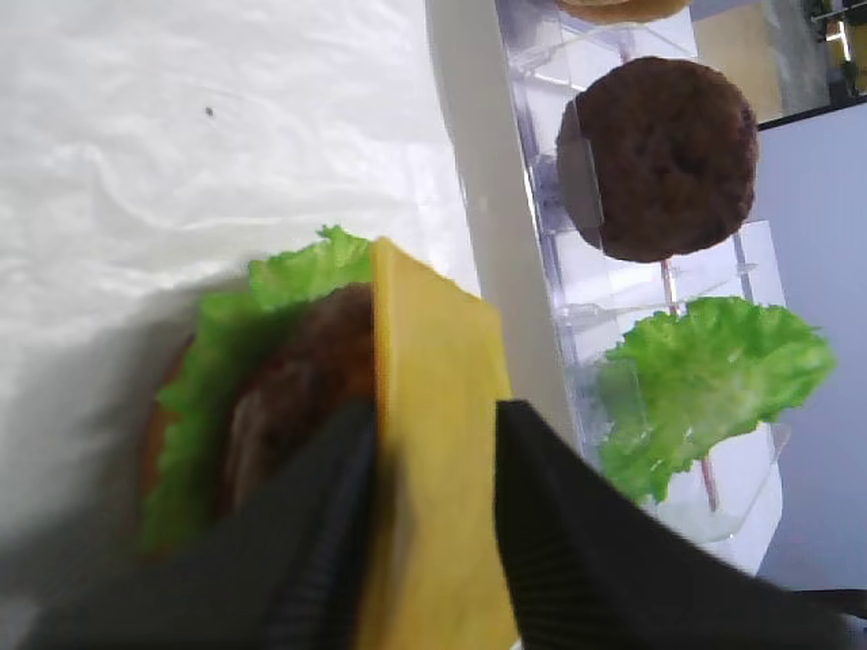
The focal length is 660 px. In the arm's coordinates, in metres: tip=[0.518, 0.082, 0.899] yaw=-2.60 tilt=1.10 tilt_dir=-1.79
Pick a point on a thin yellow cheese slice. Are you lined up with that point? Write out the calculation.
Thin yellow cheese slice: pixel (435, 585)
Going straight down, the gripper lands at: (424, 448)
Offset right in the picture ≈ 0.005 m
Offset up in the picture ≈ -0.023 m
Picture right, in the arm's axes = (cos(yaw), sin(yaw)) = (cos(-2.60), sin(-2.60)) = (-0.857, -0.516)
Picture up, in the arm's axes = (-sin(yaw), cos(yaw)) = (0.516, -0.857)
Move = offset right × picture right + offset up × picture up = 0.005 × (-0.857, -0.516) + (-0.023) × (0.516, -0.857) = (-0.016, 0.017) m
Target = tip + move = (0.518, 0.082) + (-0.016, 0.017) = (0.502, 0.099) m
Distance to move = √((-0.016)² + 0.017²) = 0.023 m
Lined up (within 0.02 m)? 0.023 ≥ 0.02, so no
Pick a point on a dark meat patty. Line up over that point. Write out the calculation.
Dark meat patty: pixel (323, 369)
Going straight down, the gripper lands at: (424, 448)
Offset right in the picture ≈ -0.006 m
Offset up in the picture ≈ 0.017 m
Picture right, in the arm's axes = (cos(yaw), sin(yaw)) = (cos(-2.60), sin(-2.60)) = (-0.857, -0.516)
Picture up, in the arm's axes = (-sin(yaw), cos(yaw)) = (0.516, -0.857)
Move = offset right × picture right + offset up × picture up = -0.006 × (-0.857, -0.516) + 0.017 × (0.516, -0.857) = (0.014, -0.011) m
Target = tip + move = (0.518, 0.082) + (0.014, -0.011) = (0.532, 0.071) m
Distance to move = √(0.014² + (-0.011)²) = 0.018 m
Already lined up (within 0.02 m)? 0.018 < 0.02, so yes
